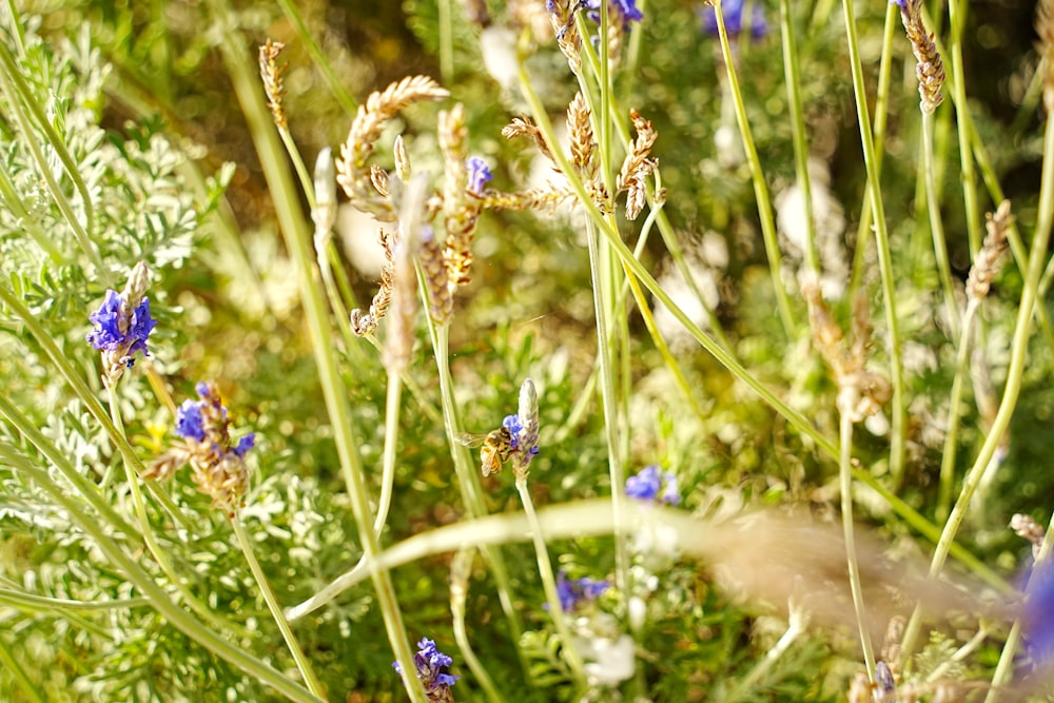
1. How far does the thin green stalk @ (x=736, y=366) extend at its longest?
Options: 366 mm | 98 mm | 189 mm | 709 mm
189 mm
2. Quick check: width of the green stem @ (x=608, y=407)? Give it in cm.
0.3 cm
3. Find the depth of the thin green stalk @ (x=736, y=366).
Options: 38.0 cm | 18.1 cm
38.0 cm
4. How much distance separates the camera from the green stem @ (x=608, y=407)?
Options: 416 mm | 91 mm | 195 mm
416 mm
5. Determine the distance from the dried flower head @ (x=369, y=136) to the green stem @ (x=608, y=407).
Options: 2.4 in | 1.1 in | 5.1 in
5.1 in
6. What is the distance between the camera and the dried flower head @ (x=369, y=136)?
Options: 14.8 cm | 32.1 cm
32.1 cm
